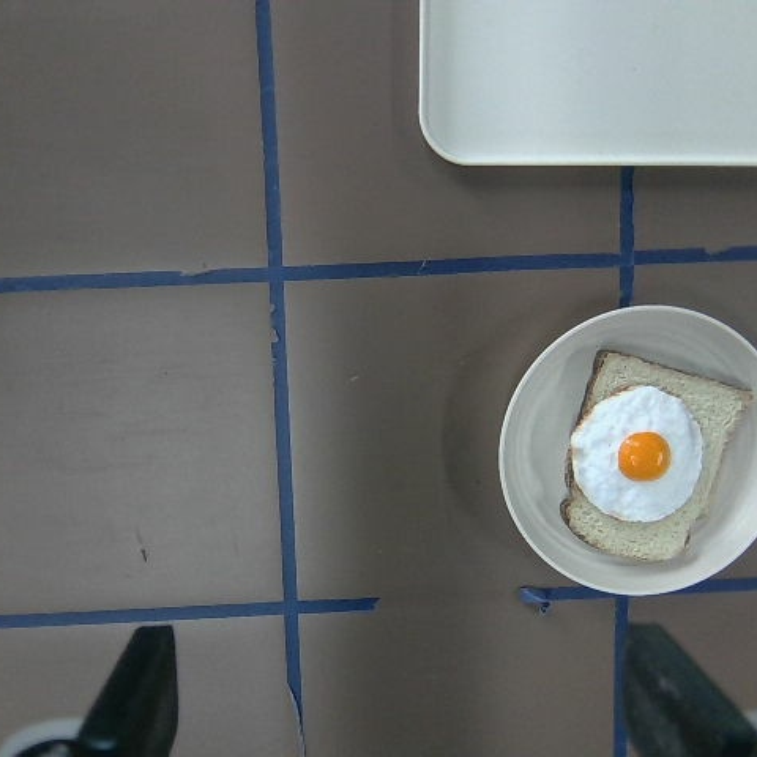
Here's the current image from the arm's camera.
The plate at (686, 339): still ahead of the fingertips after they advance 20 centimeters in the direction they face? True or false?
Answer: True.
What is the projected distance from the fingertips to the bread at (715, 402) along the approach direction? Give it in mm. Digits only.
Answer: 337
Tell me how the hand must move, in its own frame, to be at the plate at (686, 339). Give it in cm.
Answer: right 22.6; up 5.0; forward 34.1
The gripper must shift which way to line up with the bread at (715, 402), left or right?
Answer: right
